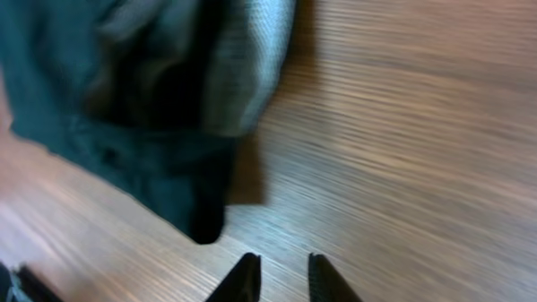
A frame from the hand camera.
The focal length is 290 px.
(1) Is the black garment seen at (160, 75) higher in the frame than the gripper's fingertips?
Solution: Yes.
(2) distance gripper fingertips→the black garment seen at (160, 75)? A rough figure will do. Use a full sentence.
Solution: The gap from the gripper tips to the black garment seen at (160, 75) is around 138 mm.
